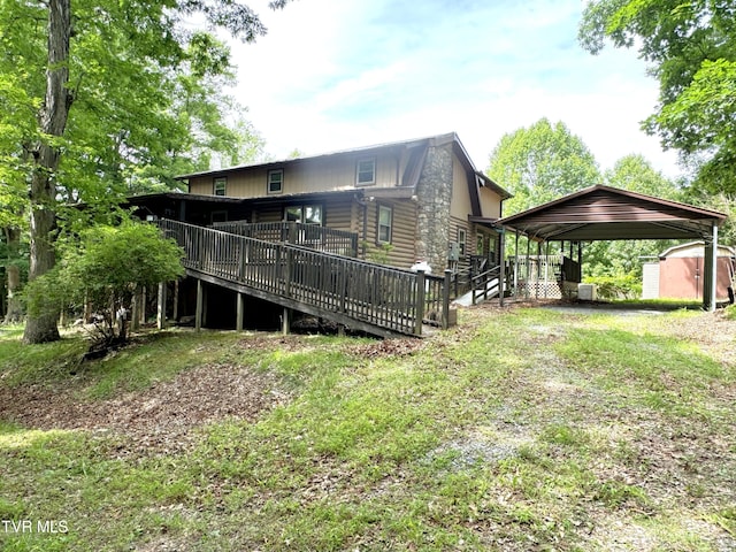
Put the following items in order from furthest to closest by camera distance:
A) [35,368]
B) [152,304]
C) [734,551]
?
[152,304]
[35,368]
[734,551]

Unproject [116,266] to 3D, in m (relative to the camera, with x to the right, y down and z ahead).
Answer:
(-5.58, -0.22, 9.08)

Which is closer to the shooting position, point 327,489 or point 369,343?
point 327,489

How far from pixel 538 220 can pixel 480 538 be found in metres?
12.7

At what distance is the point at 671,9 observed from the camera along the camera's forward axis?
1170 cm

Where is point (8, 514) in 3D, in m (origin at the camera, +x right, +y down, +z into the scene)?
(-3.31, 2.20, 3.76)

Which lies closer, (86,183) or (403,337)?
(403,337)

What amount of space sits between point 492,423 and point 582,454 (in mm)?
959

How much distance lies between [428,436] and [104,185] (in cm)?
1107

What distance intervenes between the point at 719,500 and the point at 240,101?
37.4 metres

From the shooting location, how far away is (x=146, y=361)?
873cm

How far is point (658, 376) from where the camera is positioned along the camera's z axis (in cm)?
573

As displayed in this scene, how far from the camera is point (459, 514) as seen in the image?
10.2ft

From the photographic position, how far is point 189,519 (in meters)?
3.50

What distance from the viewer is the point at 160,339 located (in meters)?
10.4

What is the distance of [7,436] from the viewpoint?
589cm

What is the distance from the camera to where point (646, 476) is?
3422 millimetres

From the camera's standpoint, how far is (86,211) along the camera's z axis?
1138cm

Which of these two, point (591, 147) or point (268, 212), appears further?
point (591, 147)

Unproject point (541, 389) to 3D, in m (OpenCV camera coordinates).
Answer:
(2.29, 1.50, 5.41)

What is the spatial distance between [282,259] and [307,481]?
6.54m

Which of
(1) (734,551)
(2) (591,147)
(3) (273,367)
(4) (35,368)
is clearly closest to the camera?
(1) (734,551)

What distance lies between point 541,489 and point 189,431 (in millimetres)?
4265
